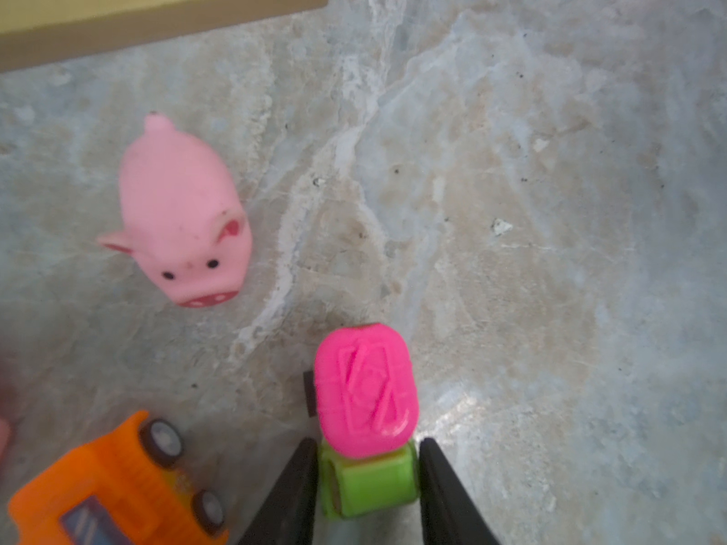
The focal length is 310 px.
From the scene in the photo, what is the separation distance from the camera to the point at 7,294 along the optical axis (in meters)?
0.094

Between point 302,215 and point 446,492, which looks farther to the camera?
point 302,215

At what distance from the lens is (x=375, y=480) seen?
0.243 ft

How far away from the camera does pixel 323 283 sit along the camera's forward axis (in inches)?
4.29

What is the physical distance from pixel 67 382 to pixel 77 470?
35 millimetres

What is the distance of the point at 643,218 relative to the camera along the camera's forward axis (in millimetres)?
137

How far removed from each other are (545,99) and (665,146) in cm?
6.6

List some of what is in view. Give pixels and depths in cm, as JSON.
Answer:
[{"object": "pink-green car", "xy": [364, 386], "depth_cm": 7.4}]

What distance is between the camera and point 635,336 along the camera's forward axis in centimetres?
12.6

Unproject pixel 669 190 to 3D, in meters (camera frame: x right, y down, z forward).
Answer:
(0.144, -0.036, 0.142)

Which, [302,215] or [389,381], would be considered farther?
[302,215]

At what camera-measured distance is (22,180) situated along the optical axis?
100mm

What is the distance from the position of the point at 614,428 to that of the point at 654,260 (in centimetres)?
7.2

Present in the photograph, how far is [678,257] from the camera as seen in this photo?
5.36 inches

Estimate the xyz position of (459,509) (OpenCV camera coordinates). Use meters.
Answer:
(0.021, 0.048, 0.064)

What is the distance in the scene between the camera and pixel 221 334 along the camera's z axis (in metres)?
0.101

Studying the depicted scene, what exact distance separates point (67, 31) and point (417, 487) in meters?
0.169

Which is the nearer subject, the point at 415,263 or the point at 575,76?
the point at 415,263
